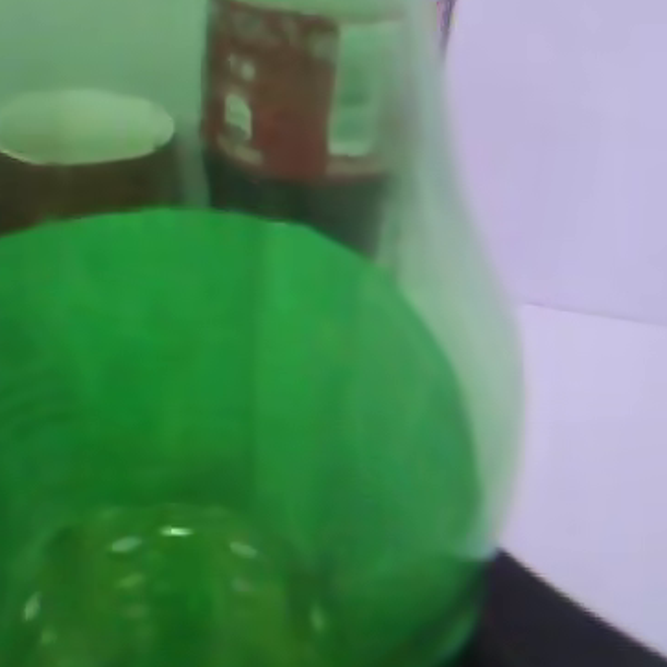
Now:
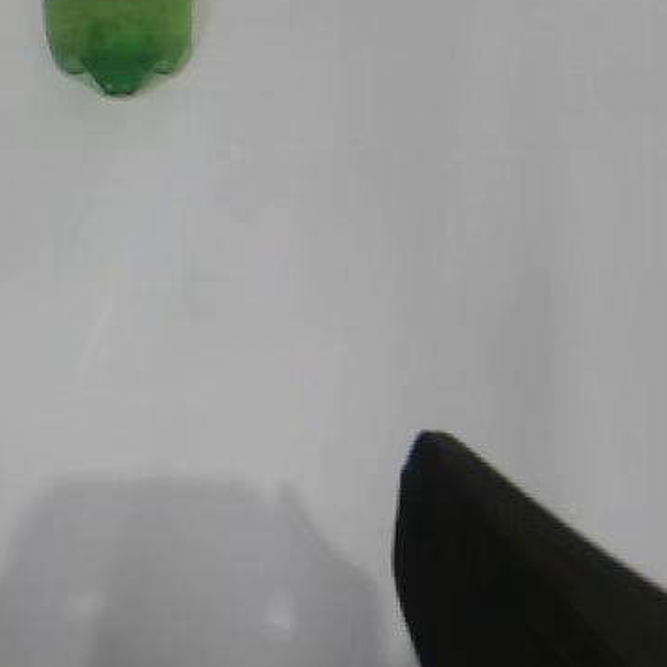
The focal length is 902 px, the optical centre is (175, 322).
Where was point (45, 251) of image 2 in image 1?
out of view
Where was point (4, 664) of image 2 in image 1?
out of view
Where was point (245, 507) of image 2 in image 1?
out of view
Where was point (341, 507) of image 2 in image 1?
out of view
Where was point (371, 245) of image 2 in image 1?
out of view
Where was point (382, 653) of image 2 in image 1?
out of view
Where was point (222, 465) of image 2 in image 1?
out of view
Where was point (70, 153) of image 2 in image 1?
out of view
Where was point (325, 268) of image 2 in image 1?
out of view
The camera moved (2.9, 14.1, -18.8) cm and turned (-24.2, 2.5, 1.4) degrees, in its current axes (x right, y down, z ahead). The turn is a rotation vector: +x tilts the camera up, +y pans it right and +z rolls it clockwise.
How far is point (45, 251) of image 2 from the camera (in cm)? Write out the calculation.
Same point in image 1: out of view, so can't triangulate
Depth by eye ~ 29.8 cm
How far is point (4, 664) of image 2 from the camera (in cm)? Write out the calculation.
Same point in image 1: out of view, so can't triangulate
Depth by eye ~ 23.3 cm
